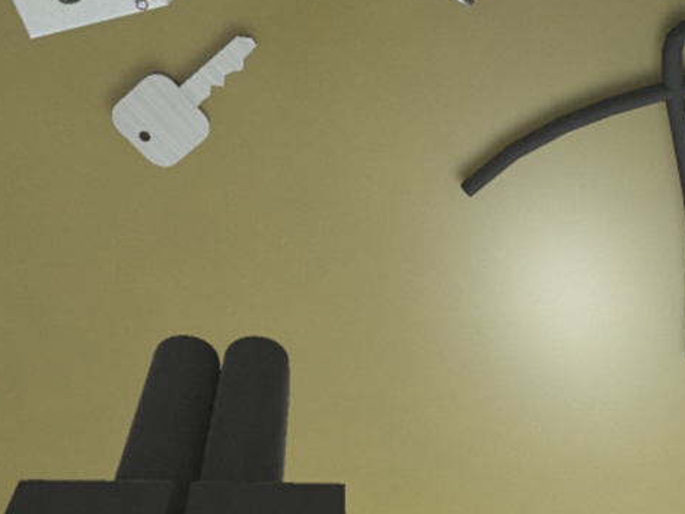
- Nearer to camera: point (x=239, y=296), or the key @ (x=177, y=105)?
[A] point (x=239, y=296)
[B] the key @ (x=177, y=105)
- [B] the key @ (x=177, y=105)
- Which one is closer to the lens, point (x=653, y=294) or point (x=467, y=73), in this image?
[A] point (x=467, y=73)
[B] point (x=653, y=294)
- [A] point (x=467, y=73)
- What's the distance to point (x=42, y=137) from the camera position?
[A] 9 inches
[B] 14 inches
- [A] 9 inches
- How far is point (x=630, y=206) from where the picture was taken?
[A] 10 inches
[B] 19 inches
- [A] 10 inches
